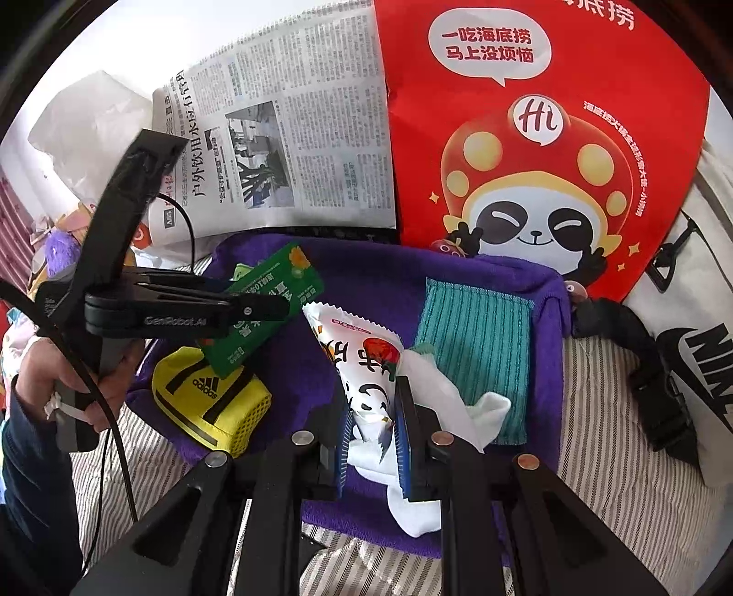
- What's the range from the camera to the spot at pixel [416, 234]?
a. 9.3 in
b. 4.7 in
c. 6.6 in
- a.
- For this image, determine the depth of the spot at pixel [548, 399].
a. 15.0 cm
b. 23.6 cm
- a.
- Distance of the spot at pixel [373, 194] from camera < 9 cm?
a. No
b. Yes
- a.
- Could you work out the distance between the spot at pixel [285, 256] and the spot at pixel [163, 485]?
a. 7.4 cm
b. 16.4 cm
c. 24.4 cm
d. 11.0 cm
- c.
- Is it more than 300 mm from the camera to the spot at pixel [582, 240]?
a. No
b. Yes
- a.
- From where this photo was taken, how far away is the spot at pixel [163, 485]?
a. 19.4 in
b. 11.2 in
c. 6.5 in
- c.
